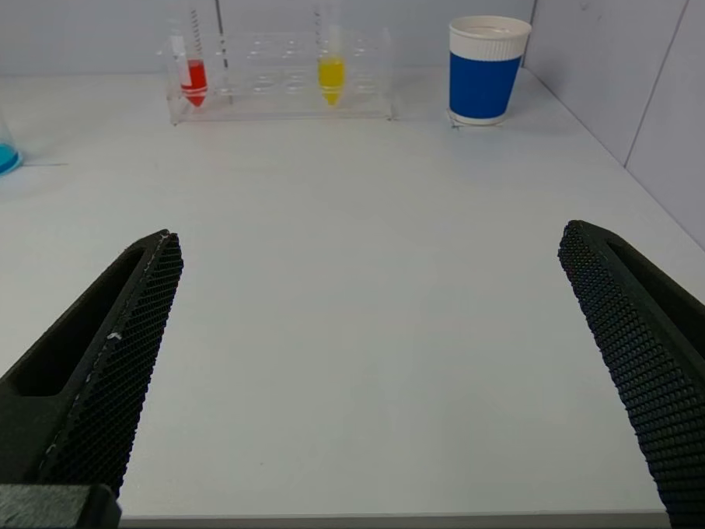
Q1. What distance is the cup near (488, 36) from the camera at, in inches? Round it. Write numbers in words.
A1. Eighteen inches.

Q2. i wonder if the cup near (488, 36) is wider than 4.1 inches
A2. No.

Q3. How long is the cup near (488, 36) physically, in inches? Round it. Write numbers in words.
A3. Four inches.

